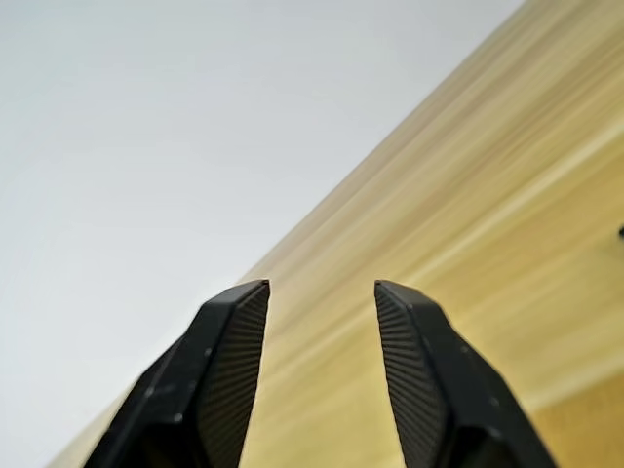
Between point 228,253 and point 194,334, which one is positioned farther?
point 228,253

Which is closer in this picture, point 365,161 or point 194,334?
point 194,334

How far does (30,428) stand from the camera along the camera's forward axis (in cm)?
68.7

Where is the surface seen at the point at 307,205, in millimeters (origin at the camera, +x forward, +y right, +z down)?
(547, -16, -88)

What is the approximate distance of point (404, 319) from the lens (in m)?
0.073

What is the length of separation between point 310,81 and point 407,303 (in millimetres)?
478

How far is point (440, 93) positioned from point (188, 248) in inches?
20.51

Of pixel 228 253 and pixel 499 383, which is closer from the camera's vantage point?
pixel 499 383

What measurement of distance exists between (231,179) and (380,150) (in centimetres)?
26.6

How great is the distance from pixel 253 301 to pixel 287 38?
0.491m

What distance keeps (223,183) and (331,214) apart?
0.198 m

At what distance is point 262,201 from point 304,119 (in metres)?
0.158

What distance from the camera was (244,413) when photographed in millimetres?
73

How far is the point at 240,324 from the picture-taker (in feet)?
0.238

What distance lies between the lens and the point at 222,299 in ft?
0.243

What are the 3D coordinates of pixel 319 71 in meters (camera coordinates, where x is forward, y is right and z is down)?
(0.456, 0.005, -0.279)

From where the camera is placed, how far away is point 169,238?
0.567 meters

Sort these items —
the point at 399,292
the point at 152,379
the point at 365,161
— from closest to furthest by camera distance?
the point at 152,379 → the point at 399,292 → the point at 365,161

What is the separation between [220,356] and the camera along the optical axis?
0.061 m

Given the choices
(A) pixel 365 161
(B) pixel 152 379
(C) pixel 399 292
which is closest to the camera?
(B) pixel 152 379

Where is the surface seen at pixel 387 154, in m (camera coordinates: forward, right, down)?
(0.478, 0.116, -0.159)

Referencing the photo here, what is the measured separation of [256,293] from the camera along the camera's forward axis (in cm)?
8.5

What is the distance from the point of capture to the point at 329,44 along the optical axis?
0.443m
